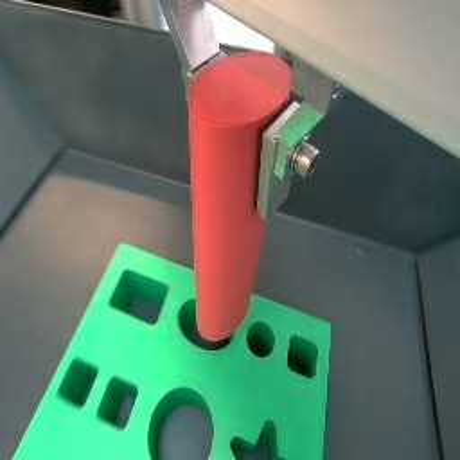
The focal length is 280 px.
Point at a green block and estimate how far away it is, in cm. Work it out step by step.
Pixel: (270, 378)
Edges: (65, 352), (327, 352)
Size in pixels = 327 - 65 = 262 px
Actual size ≈ 23.8 cm
Depth = focal length * actual size / size in pixels = 280 * 23.8 / 262 = 25.4 cm
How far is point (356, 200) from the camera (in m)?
0.358
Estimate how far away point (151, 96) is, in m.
0.361
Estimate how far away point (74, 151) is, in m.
0.442
